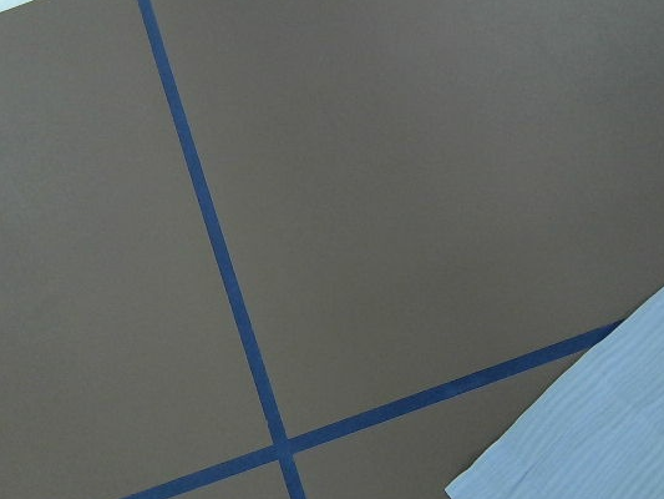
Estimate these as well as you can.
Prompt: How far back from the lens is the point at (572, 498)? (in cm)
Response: 37.4

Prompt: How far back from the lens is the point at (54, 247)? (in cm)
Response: 42.4

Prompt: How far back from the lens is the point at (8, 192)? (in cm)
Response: 43.5

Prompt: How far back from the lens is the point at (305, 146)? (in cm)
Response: 43.0

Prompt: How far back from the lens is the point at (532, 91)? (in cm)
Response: 42.9

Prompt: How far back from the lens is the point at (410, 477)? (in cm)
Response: 38.2

